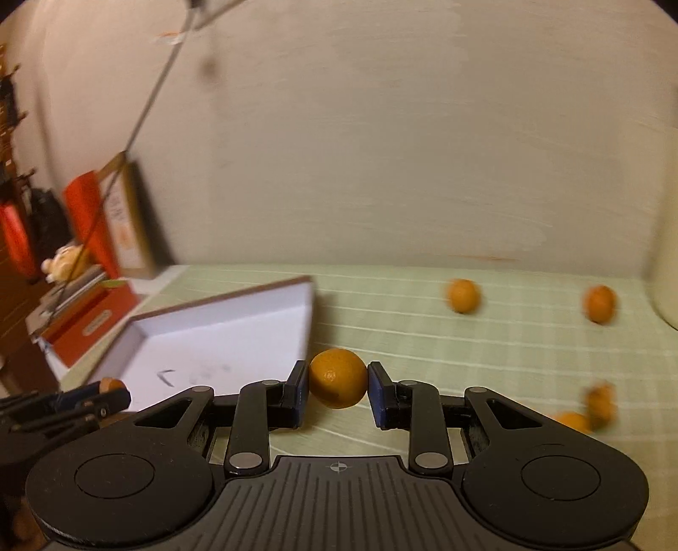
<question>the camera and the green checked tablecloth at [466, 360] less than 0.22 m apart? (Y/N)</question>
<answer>N</answer>
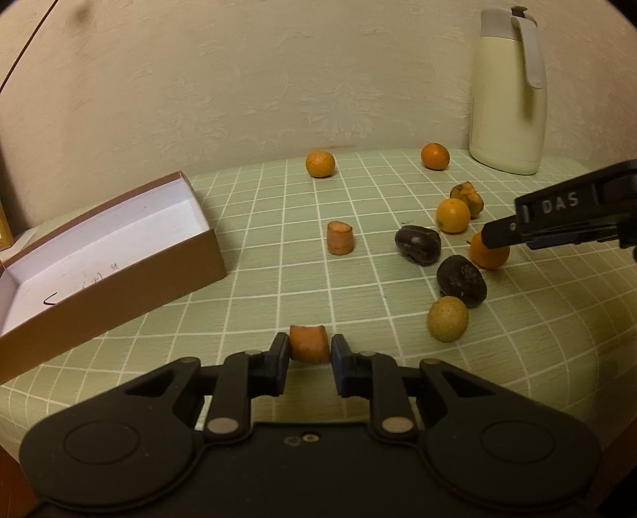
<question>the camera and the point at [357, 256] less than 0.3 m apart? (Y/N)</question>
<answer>Y</answer>
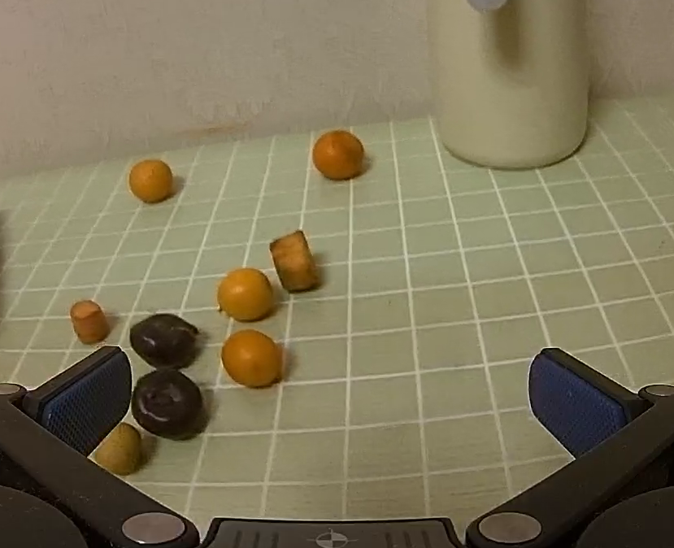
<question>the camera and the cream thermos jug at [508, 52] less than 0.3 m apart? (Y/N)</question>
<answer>N</answer>
